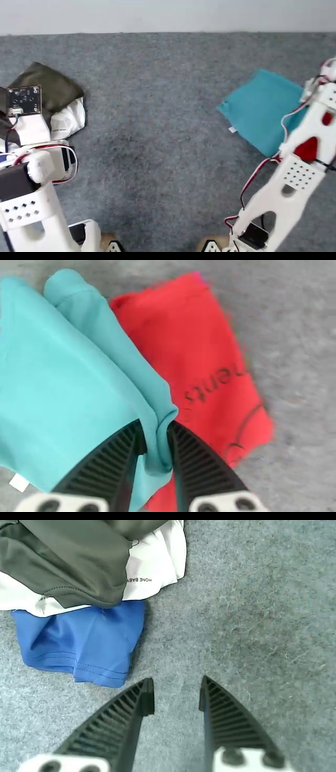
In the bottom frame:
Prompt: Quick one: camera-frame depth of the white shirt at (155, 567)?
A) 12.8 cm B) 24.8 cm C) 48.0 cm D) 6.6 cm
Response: B

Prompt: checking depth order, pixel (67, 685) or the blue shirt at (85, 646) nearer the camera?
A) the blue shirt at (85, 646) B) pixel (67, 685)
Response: A

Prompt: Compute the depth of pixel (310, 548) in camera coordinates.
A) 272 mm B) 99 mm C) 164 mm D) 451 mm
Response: A

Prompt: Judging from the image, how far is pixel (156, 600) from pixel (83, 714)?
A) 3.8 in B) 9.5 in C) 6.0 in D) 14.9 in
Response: C

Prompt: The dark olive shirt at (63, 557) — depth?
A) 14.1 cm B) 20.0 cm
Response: B

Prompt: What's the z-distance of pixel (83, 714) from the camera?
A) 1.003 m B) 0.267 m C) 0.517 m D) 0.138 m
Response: B

